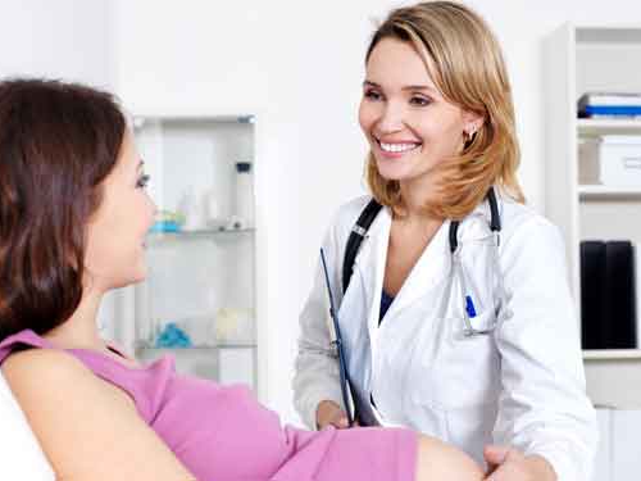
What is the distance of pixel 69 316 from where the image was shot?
4.07 feet

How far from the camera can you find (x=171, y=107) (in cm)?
376

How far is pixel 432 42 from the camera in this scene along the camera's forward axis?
5.35ft

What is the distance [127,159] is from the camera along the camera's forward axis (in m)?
1.27

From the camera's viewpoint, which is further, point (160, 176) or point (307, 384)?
point (160, 176)

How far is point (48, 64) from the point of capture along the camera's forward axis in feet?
6.62

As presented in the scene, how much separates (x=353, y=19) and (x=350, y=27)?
31mm

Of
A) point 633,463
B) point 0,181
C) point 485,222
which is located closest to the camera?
point 0,181

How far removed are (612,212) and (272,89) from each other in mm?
1373

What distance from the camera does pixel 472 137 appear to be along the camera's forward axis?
69.9 inches

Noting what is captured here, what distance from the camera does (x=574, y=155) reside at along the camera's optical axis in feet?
11.5

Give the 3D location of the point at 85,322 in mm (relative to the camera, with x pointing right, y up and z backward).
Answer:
(-305, -107, -1293)

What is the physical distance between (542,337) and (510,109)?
0.44m

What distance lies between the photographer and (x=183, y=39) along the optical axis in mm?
3774

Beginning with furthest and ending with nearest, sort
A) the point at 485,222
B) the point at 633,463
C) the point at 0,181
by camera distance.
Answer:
1. the point at 633,463
2. the point at 485,222
3. the point at 0,181

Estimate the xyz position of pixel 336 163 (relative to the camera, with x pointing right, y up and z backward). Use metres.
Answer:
(0.06, 0.29, -3.76)

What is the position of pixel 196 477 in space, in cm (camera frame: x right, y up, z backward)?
(-14, -28, -116)

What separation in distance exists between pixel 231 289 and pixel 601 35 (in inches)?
66.3

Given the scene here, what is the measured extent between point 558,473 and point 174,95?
2.73 metres

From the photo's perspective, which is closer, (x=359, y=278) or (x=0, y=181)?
(x=0, y=181)

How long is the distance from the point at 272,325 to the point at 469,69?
7.31ft

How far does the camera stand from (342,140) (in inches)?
148
